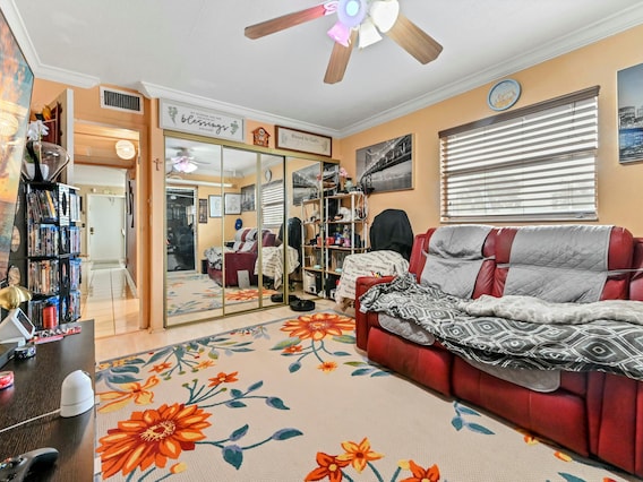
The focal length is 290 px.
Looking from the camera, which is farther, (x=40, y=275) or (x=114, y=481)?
(x=40, y=275)

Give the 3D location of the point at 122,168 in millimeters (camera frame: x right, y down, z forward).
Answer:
(-3659, -1346, 5349)

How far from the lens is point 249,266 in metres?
3.96

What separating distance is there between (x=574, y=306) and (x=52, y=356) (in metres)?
2.70

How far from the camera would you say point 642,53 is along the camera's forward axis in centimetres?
203

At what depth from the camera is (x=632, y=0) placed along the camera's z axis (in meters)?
1.93

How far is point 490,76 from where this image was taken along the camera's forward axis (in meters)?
2.77

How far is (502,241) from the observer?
2378mm

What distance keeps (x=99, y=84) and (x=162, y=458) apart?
10.7 feet

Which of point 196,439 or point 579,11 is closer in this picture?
point 196,439

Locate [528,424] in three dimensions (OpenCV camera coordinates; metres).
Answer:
(1.06, 0.94, 1.53)

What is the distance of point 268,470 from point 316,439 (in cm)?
28

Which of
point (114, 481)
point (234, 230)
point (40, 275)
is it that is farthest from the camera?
point (234, 230)

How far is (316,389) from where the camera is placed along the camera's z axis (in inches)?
77.6

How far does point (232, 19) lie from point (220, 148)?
1.64 meters

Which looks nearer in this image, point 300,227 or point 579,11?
point 579,11

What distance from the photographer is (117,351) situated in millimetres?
2588

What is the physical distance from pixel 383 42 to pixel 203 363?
2937mm

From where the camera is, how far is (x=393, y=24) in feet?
5.63

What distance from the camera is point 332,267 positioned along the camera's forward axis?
436 centimetres

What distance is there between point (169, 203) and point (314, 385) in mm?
2470

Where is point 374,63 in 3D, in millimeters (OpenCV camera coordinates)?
(467, -1586, 2638)

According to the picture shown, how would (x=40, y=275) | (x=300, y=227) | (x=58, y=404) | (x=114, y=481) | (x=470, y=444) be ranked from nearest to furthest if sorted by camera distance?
1. (x=58, y=404)
2. (x=114, y=481)
3. (x=470, y=444)
4. (x=40, y=275)
5. (x=300, y=227)
